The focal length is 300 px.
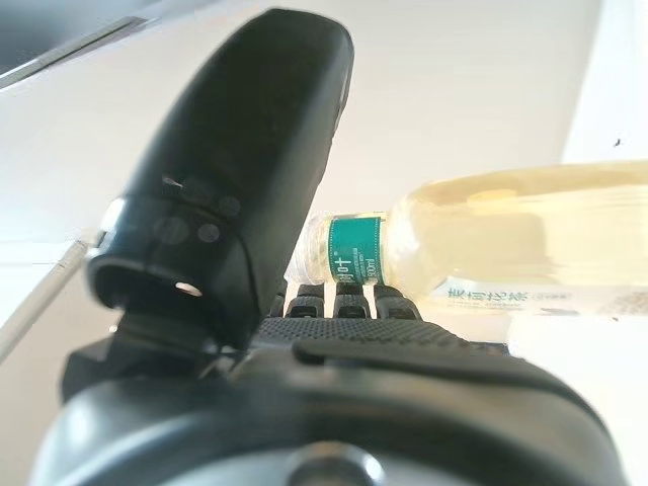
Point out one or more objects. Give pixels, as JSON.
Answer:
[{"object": "bottle", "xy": [486, 238]}]

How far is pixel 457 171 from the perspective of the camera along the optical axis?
0.32 m
